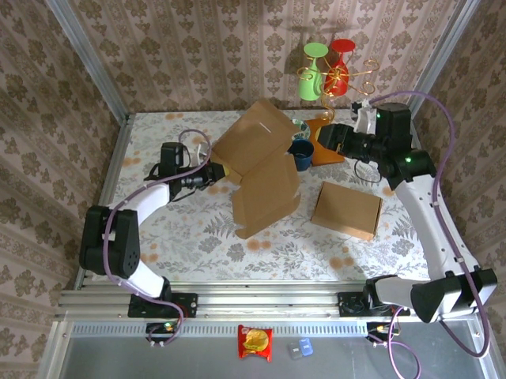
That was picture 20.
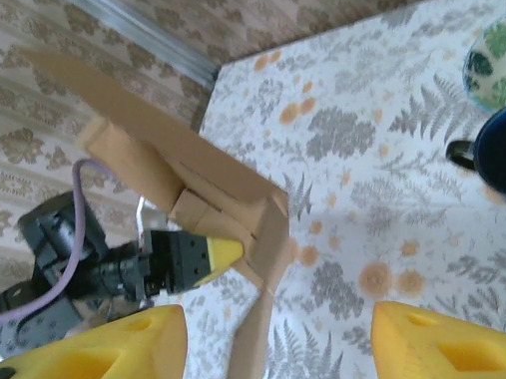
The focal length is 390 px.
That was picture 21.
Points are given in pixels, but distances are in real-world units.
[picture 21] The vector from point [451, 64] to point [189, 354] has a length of 57.2 centimeters.
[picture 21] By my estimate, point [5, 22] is 70.1 centimeters from the camera.
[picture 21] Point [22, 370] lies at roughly 6.7 centimeters from the camera.
